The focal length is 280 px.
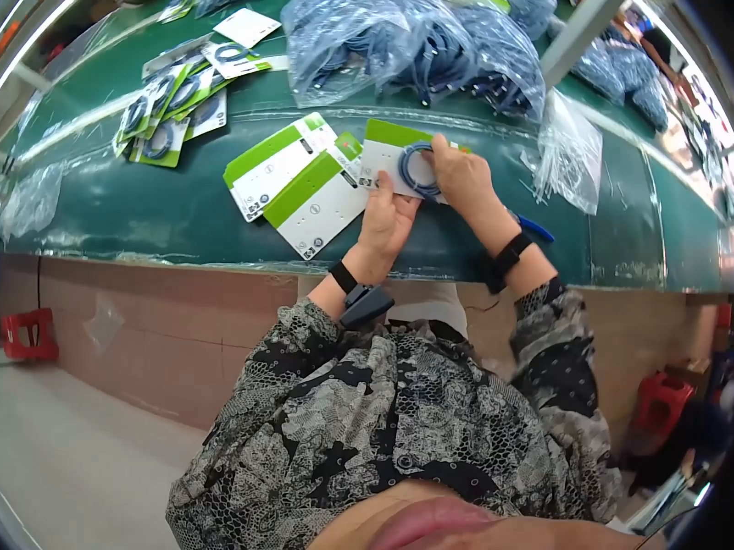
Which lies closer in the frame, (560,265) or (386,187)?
(386,187)

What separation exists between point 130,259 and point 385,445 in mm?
546

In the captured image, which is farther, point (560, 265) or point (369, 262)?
point (560, 265)

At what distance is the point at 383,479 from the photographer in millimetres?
167

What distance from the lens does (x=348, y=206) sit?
16.33 inches

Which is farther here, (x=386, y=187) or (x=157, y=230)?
(x=157, y=230)

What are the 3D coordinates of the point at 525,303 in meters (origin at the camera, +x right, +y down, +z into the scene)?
(0.212, 0.039, 0.332)

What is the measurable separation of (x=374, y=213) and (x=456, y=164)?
0.132m

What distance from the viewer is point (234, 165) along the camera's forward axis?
1.326 ft

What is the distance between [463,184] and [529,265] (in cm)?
13.7

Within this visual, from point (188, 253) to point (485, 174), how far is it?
48.7 centimetres

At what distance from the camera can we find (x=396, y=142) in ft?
1.191

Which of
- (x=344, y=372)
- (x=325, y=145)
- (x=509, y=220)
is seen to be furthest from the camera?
(x=325, y=145)

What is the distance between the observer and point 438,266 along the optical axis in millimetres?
426

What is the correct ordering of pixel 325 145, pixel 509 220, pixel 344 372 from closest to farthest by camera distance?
1. pixel 344 372
2. pixel 509 220
3. pixel 325 145

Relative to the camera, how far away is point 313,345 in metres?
0.368

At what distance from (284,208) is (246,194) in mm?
72

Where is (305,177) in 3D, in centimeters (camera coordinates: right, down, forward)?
(-8.9, -14.4, 39.4)

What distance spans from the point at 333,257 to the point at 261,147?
8.62 inches

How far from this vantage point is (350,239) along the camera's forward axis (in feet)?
1.392

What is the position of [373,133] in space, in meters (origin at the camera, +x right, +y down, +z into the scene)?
(0.012, -0.194, 0.353)

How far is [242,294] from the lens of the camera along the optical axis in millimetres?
1099

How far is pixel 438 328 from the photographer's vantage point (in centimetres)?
51.8
